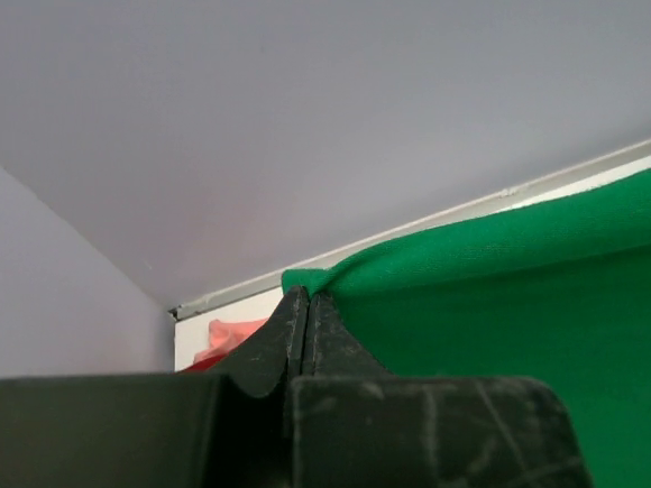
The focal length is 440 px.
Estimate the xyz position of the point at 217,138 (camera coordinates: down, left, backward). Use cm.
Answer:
(-13.4, 13.8, -56.2)

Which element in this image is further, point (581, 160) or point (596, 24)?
point (581, 160)

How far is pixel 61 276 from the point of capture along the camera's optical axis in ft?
1.847

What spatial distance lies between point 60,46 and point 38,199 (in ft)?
0.700

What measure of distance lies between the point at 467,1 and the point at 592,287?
449 millimetres

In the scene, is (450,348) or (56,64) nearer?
(450,348)

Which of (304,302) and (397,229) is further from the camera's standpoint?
(397,229)

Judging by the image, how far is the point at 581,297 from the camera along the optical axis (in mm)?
162

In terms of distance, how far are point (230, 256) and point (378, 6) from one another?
0.427 meters

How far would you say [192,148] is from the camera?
22.22 inches

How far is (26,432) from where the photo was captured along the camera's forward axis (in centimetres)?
3.1

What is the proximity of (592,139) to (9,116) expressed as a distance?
0.807 meters

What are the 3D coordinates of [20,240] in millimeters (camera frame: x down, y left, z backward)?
(-4, 361, -520)

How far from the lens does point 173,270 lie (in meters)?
0.719

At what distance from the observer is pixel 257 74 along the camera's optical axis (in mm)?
512

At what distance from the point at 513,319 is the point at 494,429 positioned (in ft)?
0.479

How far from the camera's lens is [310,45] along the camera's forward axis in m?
0.499

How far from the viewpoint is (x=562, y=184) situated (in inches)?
27.99

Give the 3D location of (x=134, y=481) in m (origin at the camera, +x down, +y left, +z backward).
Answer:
(0.016, 0.013, -0.029)

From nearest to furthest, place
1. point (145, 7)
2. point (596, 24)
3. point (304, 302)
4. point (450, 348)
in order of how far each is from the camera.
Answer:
point (304, 302), point (450, 348), point (145, 7), point (596, 24)

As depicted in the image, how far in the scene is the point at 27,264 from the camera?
0.517m

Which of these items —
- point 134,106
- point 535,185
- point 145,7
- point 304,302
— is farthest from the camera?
point 535,185

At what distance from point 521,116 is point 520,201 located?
14.6 centimetres
